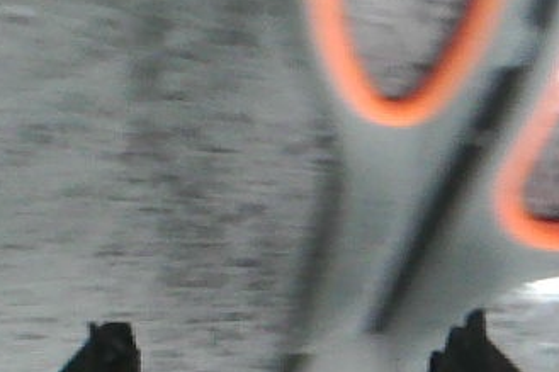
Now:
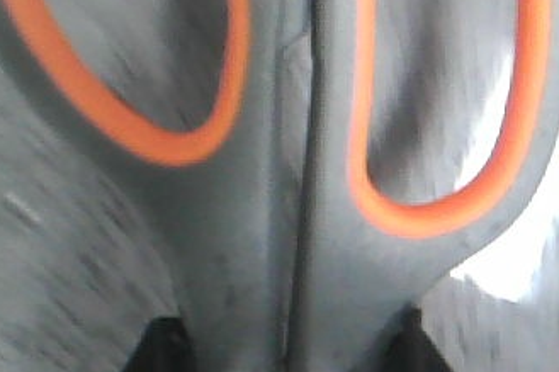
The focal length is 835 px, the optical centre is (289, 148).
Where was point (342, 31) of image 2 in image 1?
moved
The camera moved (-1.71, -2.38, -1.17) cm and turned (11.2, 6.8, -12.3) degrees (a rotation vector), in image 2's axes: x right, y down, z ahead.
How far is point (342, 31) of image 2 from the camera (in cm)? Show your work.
Match in image 1: it moved, so can't triangulate
Depth ~ 9.6 cm
